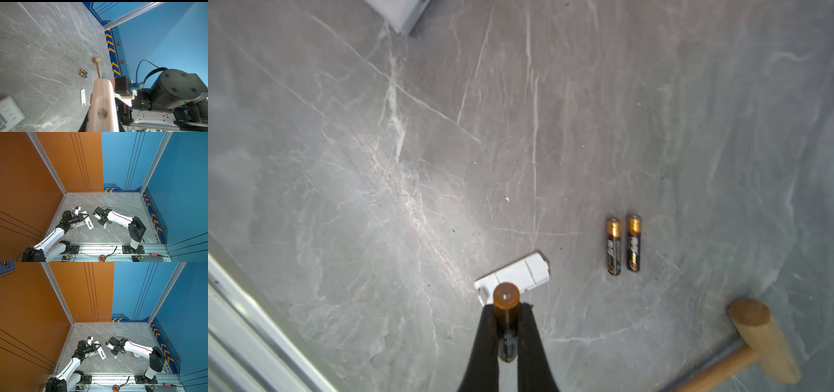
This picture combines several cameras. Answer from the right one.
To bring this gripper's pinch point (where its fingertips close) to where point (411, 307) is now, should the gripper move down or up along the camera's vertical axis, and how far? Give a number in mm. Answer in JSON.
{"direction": "down", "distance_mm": 40}

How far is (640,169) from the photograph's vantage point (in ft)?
0.581

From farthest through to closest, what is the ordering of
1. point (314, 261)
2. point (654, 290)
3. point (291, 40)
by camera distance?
point (654, 290) → point (314, 261) → point (291, 40)

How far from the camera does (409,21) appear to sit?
140 mm

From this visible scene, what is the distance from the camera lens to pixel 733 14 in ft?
0.537

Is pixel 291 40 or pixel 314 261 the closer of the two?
pixel 291 40

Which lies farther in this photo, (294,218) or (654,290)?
(654,290)

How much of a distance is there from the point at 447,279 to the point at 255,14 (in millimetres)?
215

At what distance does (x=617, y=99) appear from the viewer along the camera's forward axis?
167mm

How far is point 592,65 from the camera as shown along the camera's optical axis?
16.2 centimetres

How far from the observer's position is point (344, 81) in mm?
154

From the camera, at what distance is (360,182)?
0.165 meters

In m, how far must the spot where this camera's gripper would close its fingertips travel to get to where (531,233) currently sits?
0.088

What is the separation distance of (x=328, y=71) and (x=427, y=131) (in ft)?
0.246

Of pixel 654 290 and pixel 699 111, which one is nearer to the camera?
pixel 699 111

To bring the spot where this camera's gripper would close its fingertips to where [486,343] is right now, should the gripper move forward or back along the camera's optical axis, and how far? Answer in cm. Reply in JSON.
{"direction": "back", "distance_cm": 2.3}

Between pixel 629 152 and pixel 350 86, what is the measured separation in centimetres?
21.2

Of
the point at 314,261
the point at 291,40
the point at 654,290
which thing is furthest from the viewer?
the point at 654,290

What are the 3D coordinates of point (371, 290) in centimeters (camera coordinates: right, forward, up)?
(-11.5, 17.9, -7.6)

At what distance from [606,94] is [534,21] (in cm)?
7.2

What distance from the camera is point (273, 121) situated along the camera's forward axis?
0.508 ft

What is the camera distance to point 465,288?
0.184m

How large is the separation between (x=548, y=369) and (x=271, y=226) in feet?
0.725

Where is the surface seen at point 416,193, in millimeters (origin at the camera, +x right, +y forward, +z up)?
(-75, 169, -2)

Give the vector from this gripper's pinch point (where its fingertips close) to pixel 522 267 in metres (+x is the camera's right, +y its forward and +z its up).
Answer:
(0.008, 0.087, -0.009)

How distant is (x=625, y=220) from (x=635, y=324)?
0.093 meters

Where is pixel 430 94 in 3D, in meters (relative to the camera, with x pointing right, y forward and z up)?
(-0.060, 0.158, 0.065)
